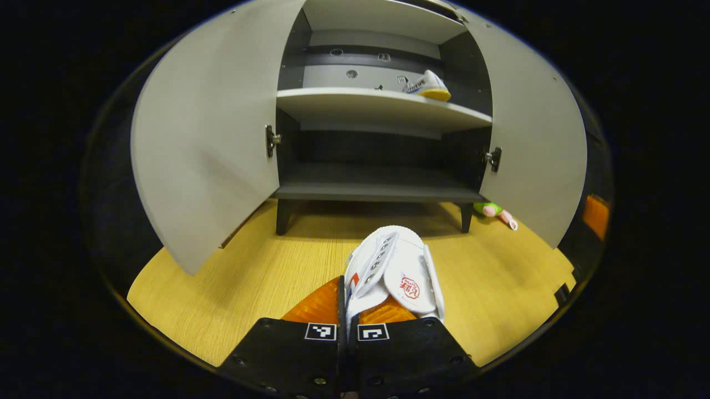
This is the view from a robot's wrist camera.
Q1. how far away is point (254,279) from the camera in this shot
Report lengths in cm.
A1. About 22.3 centimeters.

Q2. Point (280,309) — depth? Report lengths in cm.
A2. About 18.2 centimeters.

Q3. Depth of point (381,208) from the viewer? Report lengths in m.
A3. About 0.466 meters.

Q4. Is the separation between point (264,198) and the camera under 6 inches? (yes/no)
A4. No.

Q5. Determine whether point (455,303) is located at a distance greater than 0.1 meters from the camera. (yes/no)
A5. Yes.

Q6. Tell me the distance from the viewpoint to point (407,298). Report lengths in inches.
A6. About 3.8 inches.

